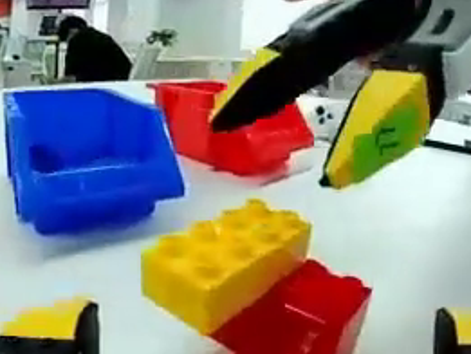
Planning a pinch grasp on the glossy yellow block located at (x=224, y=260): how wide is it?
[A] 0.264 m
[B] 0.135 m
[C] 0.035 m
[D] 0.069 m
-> [C] 0.035 m
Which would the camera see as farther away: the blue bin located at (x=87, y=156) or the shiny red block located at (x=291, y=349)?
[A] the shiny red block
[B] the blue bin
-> [B] the blue bin
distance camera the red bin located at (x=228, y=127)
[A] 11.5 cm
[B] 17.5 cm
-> [B] 17.5 cm
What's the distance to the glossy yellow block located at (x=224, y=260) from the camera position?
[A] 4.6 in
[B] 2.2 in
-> [A] 4.6 in
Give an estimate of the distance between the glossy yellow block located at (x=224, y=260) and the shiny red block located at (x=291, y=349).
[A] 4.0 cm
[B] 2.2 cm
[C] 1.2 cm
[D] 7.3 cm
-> [A] 4.0 cm
